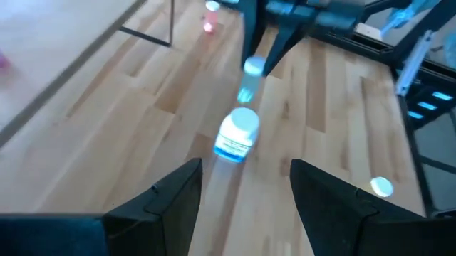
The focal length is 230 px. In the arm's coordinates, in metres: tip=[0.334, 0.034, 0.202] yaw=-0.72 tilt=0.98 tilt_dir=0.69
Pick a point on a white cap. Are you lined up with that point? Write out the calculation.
White cap: at (382, 185)
Where the gripper would land, going straight down: (199, 245)
Error right in the image ≈ 0.243 m
Error up in the image ≈ 0.073 m
Image right, in the arm's axes = (cos(yaw), sin(yaw)) = (cos(-0.72), sin(-0.72)) = (0.752, -0.659)
Image up, in the arm's axes = (-sin(yaw), cos(yaw)) = (0.659, 0.752)
Move = error right × image right + error up × image up = 0.243 × (0.752, -0.659) + 0.073 × (0.659, 0.752) = (0.231, -0.105) m
New position = tip + move = (0.334, 0.034) + (0.231, -0.105) = (0.565, -0.071) m
Distance to move = √(0.231² + (-0.105)²) = 0.254 m
Lined up (within 0.02 m)? 0.254 ≥ 0.02, so no
